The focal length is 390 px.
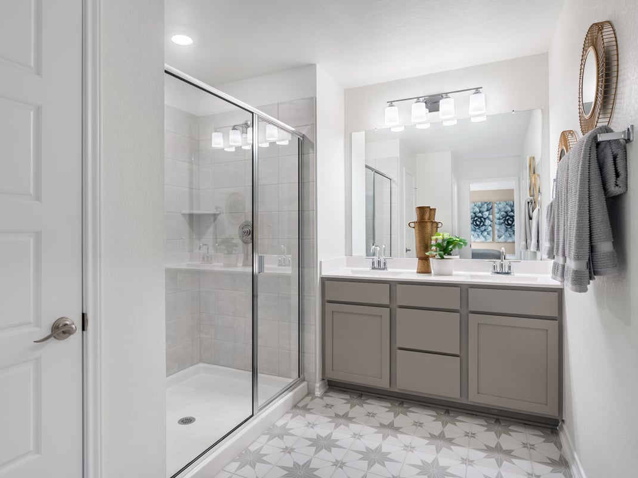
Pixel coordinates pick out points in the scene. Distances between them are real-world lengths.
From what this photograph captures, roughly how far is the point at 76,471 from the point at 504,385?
2.26 meters

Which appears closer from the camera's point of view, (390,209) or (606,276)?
(606,276)

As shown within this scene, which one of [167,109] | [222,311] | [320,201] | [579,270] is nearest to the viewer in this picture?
[579,270]

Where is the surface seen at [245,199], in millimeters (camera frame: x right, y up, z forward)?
(-449, 239, 2390)

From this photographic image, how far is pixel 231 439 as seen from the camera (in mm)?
2093

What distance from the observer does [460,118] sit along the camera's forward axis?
3.03 meters

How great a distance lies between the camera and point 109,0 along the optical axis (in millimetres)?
1328

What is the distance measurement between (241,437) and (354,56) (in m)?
2.56

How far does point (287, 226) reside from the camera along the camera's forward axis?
9.09ft

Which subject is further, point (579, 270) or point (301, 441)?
point (301, 441)

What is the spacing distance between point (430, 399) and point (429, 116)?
211cm

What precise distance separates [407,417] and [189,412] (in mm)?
1377

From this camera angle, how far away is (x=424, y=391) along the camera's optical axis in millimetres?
2634

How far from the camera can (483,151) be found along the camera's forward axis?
9.87 feet

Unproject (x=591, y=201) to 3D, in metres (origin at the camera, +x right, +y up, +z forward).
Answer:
(0.89, 0.12, 1.29)

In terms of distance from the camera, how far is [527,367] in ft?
7.80

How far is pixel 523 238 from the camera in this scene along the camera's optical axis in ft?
9.46

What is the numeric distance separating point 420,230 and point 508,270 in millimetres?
701

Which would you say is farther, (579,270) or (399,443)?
(399,443)

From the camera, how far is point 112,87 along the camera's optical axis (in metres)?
1.33

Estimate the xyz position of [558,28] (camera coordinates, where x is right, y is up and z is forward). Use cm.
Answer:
(142, 125, 234)

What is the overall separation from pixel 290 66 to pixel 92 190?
6.97ft

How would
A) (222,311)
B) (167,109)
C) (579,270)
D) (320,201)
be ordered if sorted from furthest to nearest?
(320,201), (222,311), (167,109), (579,270)
